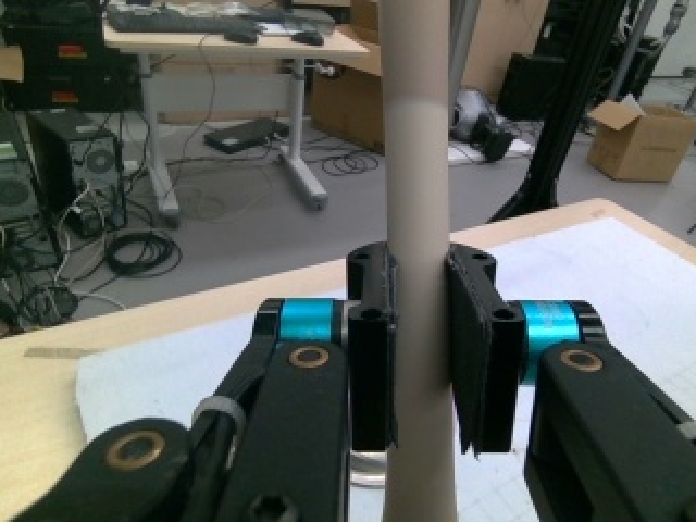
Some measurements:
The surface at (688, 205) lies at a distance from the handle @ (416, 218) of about 9.7 feet.
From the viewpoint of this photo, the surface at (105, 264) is 5.1 feet away.
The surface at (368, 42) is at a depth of 7.8 feet.
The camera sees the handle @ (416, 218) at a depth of 0.3 feet.
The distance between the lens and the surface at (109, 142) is 5.1 feet.
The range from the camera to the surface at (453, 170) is 8.1 feet.
